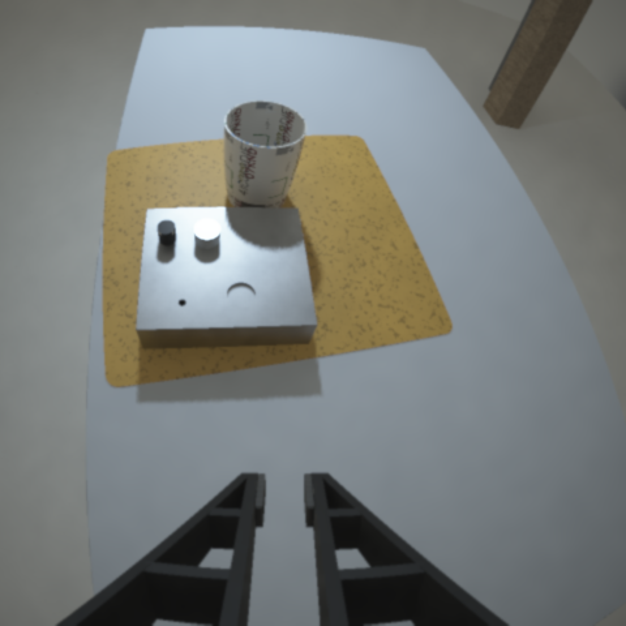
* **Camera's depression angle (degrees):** 59
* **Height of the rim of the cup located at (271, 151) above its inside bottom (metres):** 0.116
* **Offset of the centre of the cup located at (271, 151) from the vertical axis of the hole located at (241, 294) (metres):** 0.190
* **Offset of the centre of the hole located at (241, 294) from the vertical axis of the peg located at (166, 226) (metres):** 0.106
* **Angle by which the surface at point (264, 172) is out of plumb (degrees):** 2
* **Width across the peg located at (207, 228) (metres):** 0.028
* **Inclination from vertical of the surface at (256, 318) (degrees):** 90
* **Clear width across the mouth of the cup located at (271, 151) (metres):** 0.092
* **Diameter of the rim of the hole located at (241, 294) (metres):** 0.029
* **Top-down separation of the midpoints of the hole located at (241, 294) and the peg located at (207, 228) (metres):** 0.079
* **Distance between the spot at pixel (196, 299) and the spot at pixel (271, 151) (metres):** 0.178
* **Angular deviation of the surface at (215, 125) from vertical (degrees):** 90
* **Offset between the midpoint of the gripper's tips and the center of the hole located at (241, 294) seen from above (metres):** 0.209
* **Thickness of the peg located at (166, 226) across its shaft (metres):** 0.020
